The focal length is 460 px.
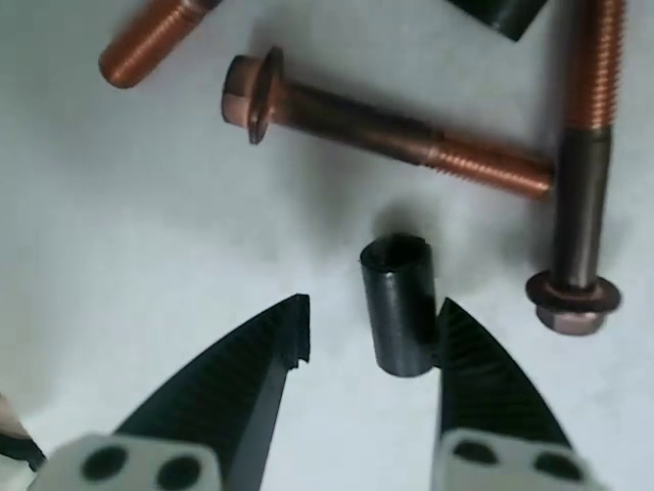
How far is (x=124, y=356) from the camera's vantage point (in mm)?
158

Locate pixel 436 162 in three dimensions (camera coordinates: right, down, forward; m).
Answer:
(0.022, -0.018, 0.100)

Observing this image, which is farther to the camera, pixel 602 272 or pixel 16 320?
pixel 16 320

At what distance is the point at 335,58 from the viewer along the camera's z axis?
4.05 inches

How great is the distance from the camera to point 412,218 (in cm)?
11.8

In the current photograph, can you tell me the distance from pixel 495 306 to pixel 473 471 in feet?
0.20

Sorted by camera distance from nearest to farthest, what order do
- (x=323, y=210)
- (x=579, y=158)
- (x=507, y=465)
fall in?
(x=507, y=465) < (x=579, y=158) < (x=323, y=210)

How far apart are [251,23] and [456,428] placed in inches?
3.66

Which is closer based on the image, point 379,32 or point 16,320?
point 379,32

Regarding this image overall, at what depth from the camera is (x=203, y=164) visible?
4.72 inches

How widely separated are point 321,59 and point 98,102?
0.06m

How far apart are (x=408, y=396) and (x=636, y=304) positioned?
0.07m

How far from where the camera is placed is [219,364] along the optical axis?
4.04 inches

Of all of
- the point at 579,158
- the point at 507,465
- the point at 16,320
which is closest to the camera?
the point at 507,465

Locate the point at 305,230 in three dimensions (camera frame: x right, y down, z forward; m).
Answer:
(-0.008, -0.004, 0.124)

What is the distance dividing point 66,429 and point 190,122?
0.14m

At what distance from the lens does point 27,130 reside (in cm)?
12.3

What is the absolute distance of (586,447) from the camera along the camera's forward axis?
0.473 feet

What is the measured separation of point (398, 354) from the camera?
11.8cm

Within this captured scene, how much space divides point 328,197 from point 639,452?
0.12 metres

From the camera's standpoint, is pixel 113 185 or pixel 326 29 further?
pixel 113 185

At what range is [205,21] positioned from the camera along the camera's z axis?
104 millimetres

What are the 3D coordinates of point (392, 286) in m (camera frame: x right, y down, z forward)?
(0.014, 0.010, 0.110)
